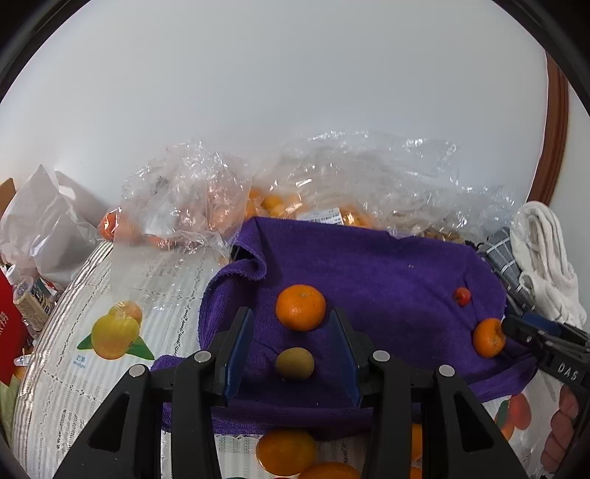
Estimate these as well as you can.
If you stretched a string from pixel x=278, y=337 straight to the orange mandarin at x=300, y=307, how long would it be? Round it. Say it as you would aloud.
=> Three centimetres.
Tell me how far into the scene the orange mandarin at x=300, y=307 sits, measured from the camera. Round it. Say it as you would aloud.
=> Seventeen centimetres.
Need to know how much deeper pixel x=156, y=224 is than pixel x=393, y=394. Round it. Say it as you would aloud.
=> Seventeen centimetres.
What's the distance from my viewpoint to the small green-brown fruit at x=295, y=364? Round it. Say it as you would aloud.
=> Fourteen centimetres.
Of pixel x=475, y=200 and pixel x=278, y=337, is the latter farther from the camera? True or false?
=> False.
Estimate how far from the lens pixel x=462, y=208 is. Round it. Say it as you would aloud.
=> Twenty-five centimetres.
